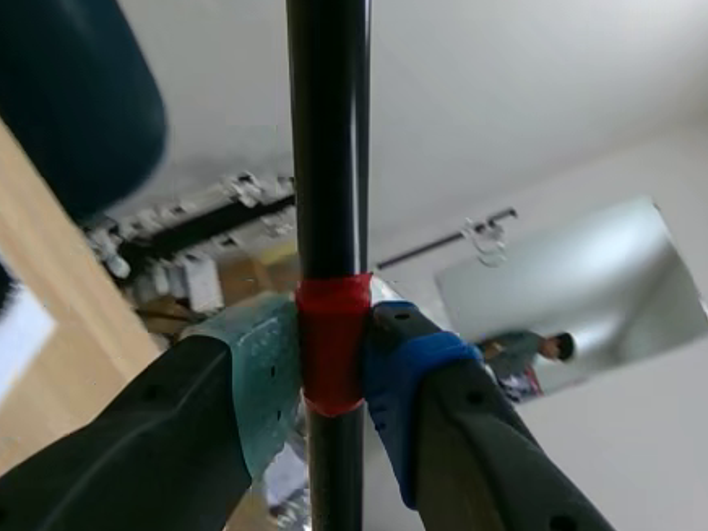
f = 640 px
the surface at [535, 254] z distance from camera	9.3 feet
the surface at [207, 233] z-depth	6.9 feet
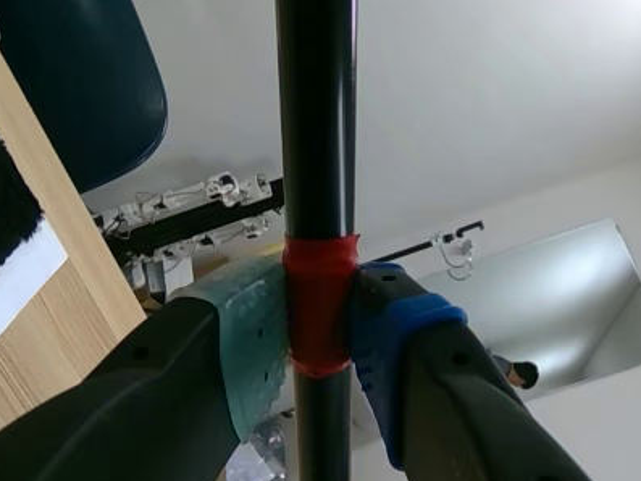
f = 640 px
the surface at [439, 149] z distance from camera	7.9 feet
the surface at [231, 134] z-depth	6.8 feet
